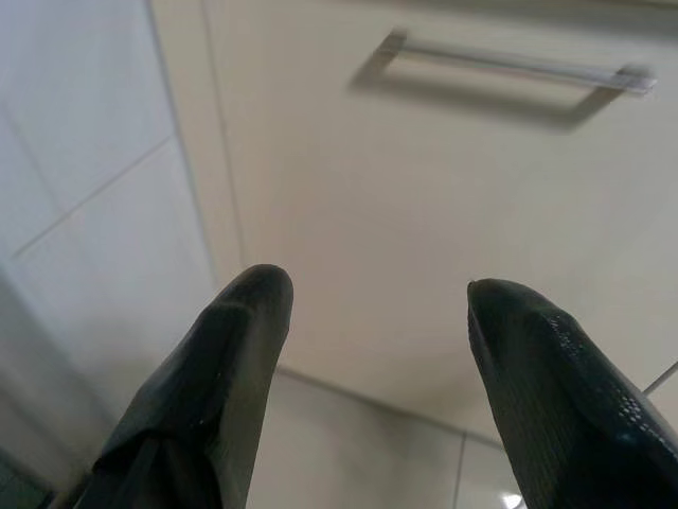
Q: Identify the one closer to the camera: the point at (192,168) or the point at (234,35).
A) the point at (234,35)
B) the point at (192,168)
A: A
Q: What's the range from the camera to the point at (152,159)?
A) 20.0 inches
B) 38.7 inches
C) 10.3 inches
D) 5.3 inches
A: A
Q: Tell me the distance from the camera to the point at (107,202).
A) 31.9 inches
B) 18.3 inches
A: B
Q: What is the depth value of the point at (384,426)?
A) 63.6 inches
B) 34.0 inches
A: B
